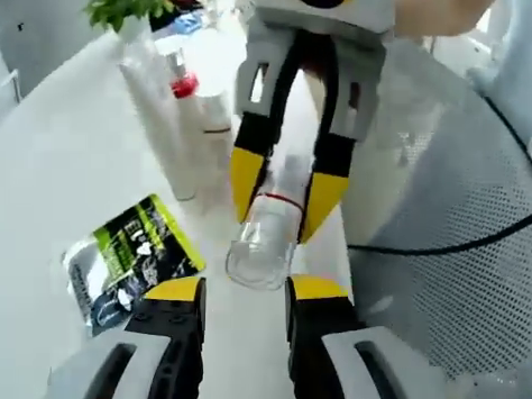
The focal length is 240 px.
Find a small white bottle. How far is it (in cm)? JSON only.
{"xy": [259, 257], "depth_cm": 10.3}
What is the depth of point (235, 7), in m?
0.768
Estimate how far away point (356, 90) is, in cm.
11.9
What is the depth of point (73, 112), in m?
0.479
